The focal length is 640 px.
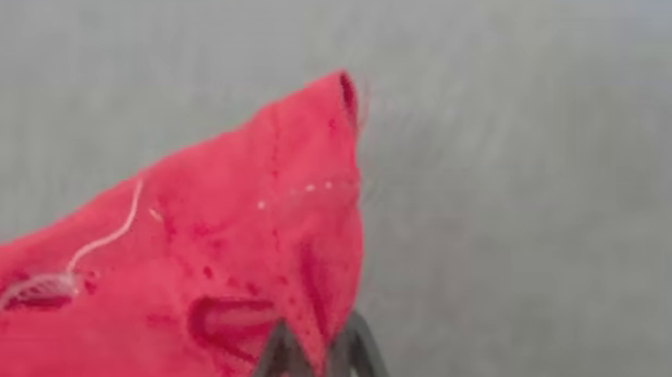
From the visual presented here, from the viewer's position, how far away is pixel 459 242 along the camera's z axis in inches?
7.84

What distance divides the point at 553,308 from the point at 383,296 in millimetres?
50

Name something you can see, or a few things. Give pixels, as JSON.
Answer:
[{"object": "loose white thread", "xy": [132, 214]}]

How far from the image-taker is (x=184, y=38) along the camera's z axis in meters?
0.236

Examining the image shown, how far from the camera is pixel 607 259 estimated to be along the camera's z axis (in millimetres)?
196

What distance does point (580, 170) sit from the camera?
0.686ft

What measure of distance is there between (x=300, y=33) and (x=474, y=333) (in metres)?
0.121

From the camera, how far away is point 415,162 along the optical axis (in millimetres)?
212

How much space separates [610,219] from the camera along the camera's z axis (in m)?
0.202

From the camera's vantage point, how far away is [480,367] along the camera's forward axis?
183mm

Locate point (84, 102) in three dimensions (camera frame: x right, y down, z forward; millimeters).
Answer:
(-89, -30, 225)

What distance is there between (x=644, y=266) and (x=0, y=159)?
0.212 metres

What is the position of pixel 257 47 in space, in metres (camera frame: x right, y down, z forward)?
(-0.028, -0.051, 0.232)

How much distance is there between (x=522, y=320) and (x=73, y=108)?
16.6 cm

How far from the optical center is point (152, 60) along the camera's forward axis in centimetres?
23.2
